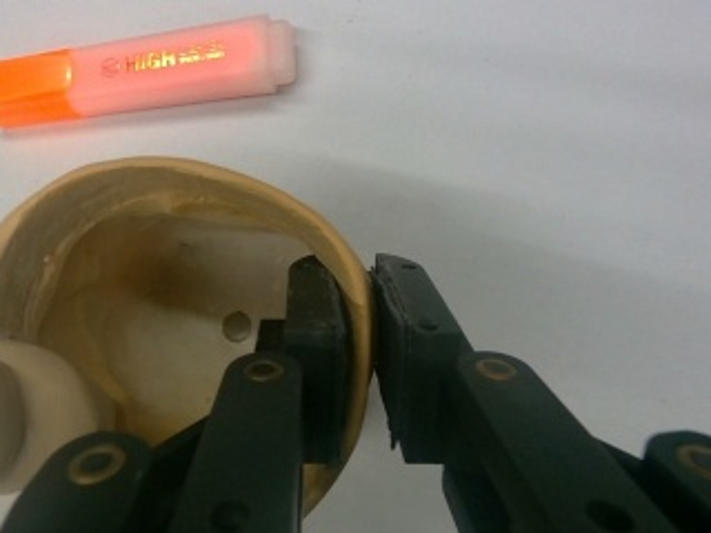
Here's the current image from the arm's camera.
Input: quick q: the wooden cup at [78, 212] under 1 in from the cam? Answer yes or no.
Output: No.
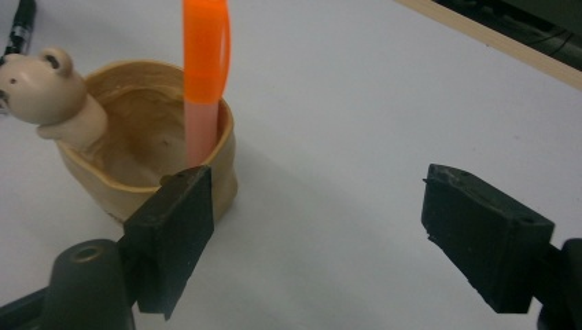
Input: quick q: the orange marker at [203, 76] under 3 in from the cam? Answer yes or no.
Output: No.
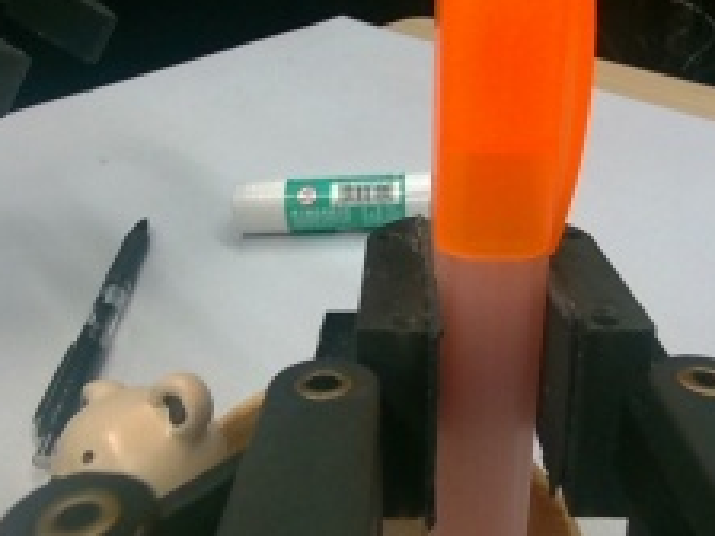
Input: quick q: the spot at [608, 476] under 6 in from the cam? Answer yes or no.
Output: Yes.
